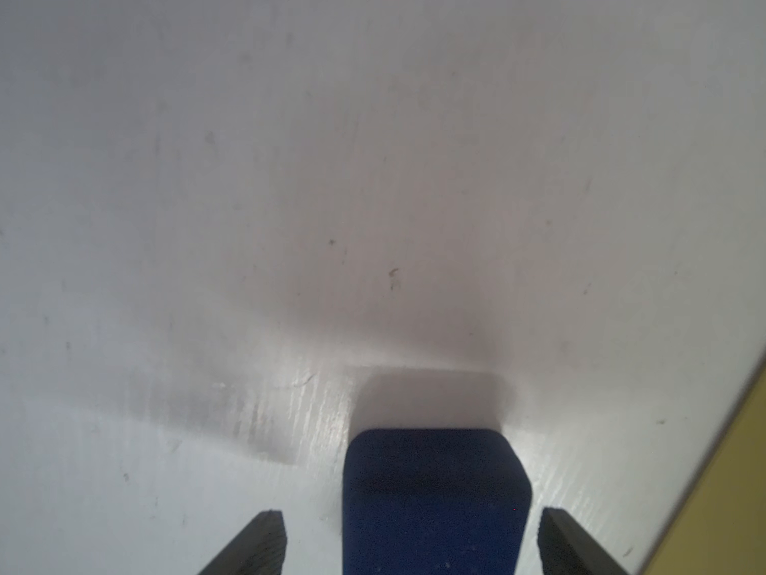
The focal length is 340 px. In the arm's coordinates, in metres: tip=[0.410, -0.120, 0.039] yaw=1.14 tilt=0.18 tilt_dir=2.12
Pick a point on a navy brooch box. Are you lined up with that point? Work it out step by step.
Navy brooch box: pixel (432, 506)
Spot straight below the gripper: (396, 519)
Error right in the image ~ 0.008 m
Error up in the image ~ 0.011 m
Image right, in the arm's axes = (cos(yaw), sin(yaw)) = (cos(1.14), sin(1.14)) = (0.418, 0.909)
Image up, in the arm's axes = (-sin(yaw), cos(yaw)) = (-0.909, 0.418)
Move = error right * image right + error up * image up = 0.008 * (0.418, 0.909) + 0.011 * (-0.909, 0.418) = (-0.007, 0.012) m
Target = tip + move = (0.410, -0.120) + (-0.007, 0.012) = (0.403, -0.108) m
Distance to move = sqrt((-0.007)**2 + 0.012**2) = 0.014 m
Lined up (within 0.02 m)? 0.014 < 0.02, so yes
